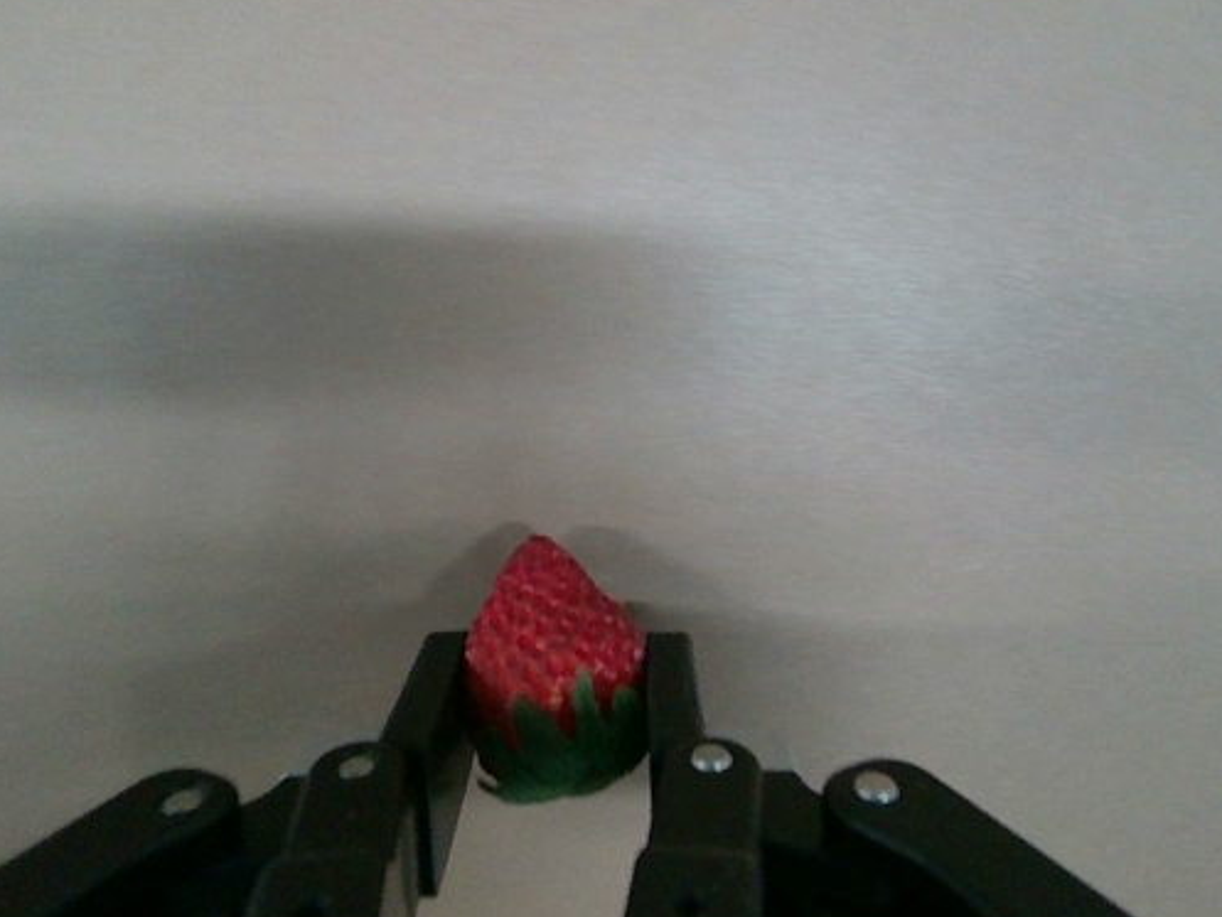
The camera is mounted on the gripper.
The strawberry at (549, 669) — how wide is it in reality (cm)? 2.8
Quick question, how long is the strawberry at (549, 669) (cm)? 4.0
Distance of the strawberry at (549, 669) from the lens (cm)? 14.1
